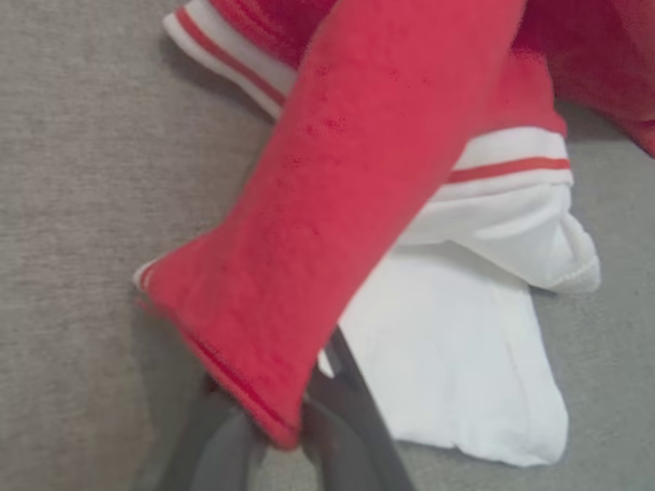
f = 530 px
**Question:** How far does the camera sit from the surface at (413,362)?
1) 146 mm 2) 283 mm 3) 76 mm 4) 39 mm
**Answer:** 1

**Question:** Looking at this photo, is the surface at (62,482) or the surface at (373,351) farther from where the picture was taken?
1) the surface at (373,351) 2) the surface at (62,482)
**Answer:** 1

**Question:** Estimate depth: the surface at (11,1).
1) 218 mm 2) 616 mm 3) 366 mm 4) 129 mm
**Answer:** 4

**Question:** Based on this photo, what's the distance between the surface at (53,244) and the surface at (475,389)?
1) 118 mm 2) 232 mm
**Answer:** 1

